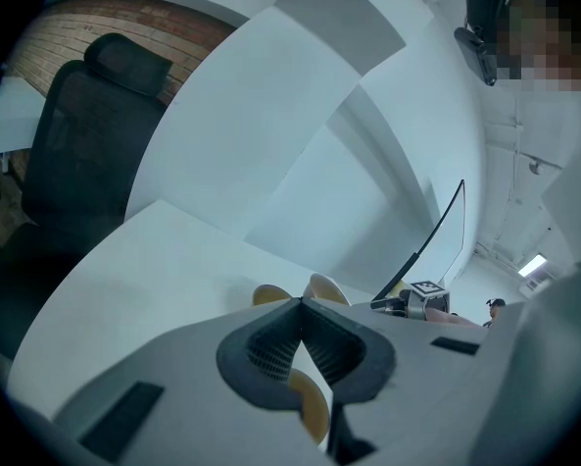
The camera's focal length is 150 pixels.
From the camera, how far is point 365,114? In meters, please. 0.496
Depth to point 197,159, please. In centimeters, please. 35.1
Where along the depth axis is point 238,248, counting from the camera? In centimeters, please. 44.3
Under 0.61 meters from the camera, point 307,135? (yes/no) yes
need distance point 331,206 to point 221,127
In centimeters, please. 59.8
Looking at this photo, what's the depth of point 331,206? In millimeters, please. 745
